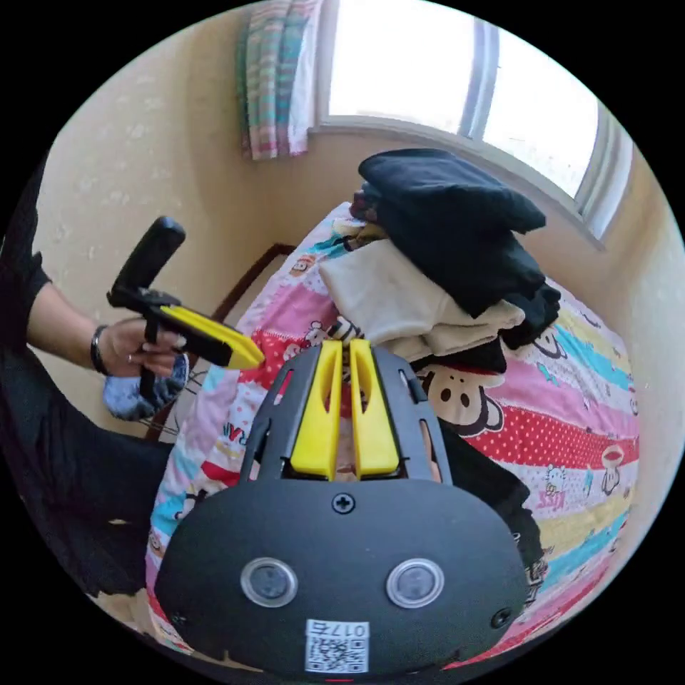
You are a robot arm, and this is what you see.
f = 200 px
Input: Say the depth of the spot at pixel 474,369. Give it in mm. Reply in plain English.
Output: 242mm or so.
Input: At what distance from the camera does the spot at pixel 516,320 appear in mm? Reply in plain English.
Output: It's about 212mm away.
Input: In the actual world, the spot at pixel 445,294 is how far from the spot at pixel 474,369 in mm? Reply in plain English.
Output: Close to 114mm.
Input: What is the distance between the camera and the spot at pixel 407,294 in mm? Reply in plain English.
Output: About 235mm from the camera.
